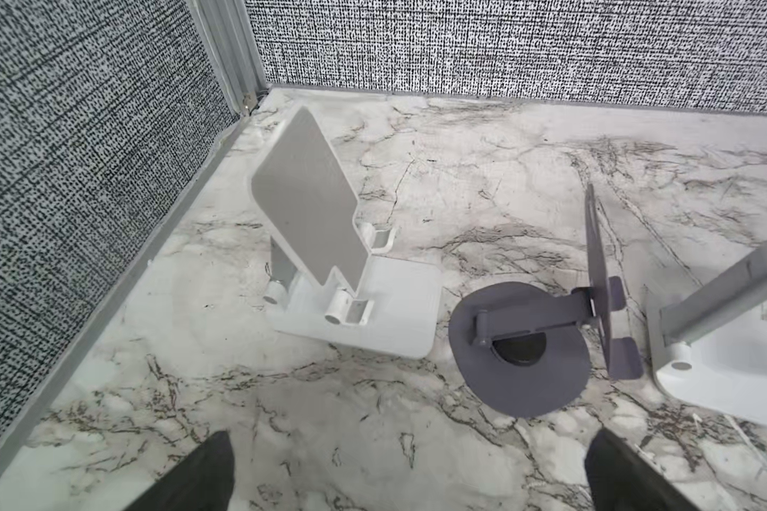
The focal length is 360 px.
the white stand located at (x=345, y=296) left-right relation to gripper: Left
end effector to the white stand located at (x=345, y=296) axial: 0.109 m
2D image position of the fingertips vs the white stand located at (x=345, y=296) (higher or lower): Lower
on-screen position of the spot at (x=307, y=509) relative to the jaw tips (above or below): Below
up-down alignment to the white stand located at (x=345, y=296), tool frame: Down: 0.026 m
